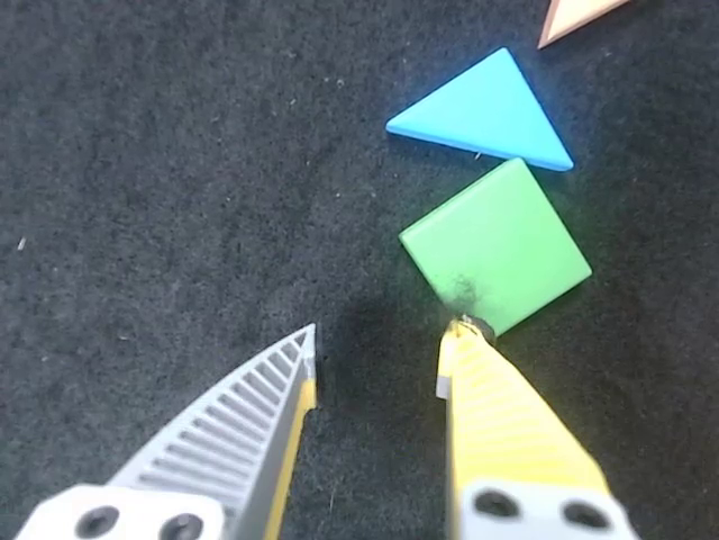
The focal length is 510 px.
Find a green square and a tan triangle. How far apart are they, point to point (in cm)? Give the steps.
Green square: pixel (495, 250), depth ≈ 12.7 cm
Tan triangle: pixel (557, 23), depth ≈ 12.7 cm
Gap in the image plane ≈ 5.8 cm
Depth gap = 12.7 − 12.7 = 0.0 cm
Total distance = √(gap in the image plane² + depth gap²) = √(5.8² + 0.0²) = 5.8 cm
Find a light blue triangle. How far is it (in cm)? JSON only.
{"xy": [485, 111], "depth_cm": 12.6}
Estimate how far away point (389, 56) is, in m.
0.129
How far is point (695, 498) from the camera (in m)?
0.139
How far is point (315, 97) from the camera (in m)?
0.130
